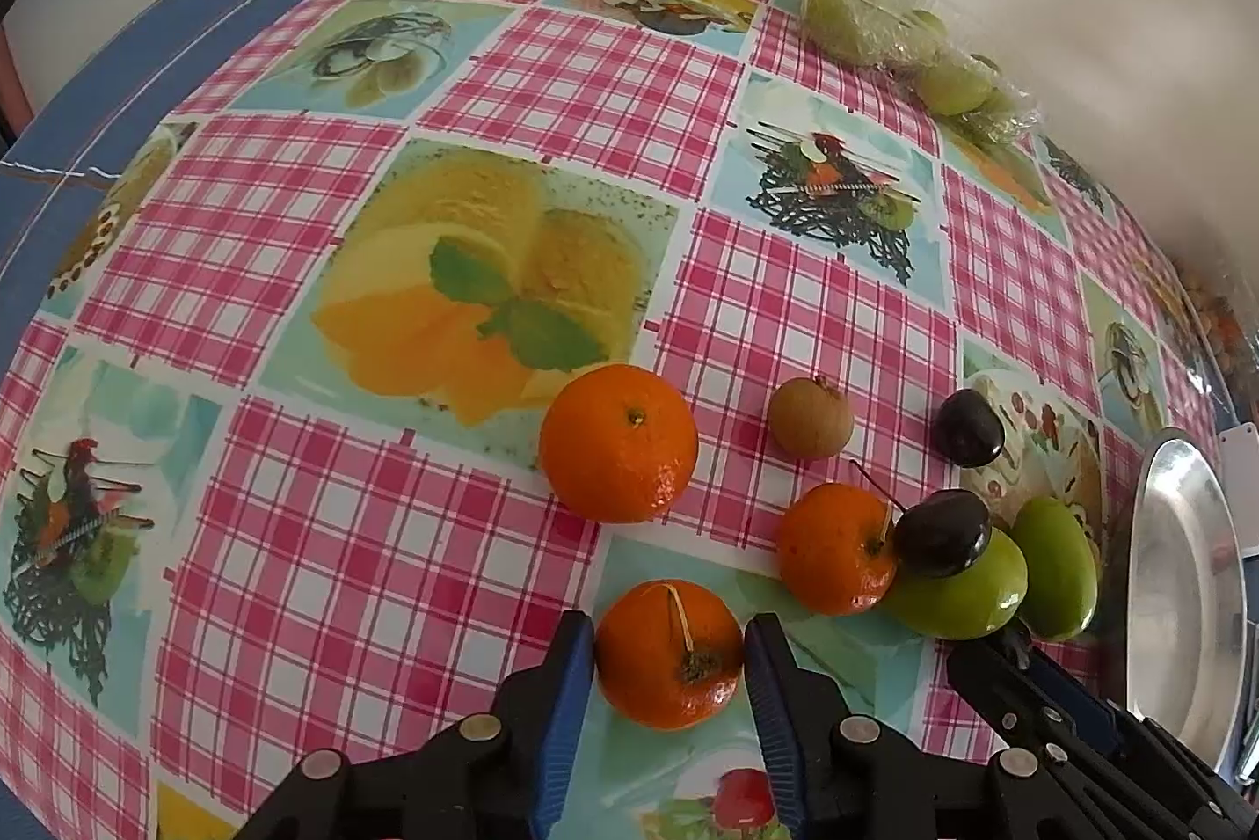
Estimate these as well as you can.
To grasp the small brown fruit, the gripper must open about 2.7 centimeters.
